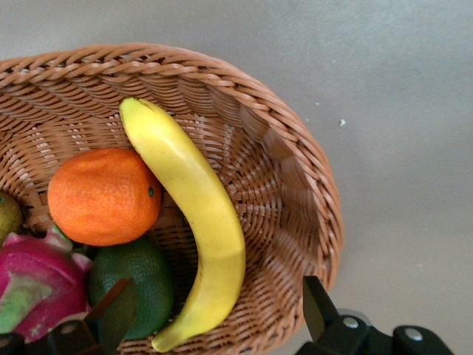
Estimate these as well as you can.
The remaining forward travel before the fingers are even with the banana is 4 cm.
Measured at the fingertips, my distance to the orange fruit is 9 cm.
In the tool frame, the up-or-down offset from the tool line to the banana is 3 cm up.
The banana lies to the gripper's left.
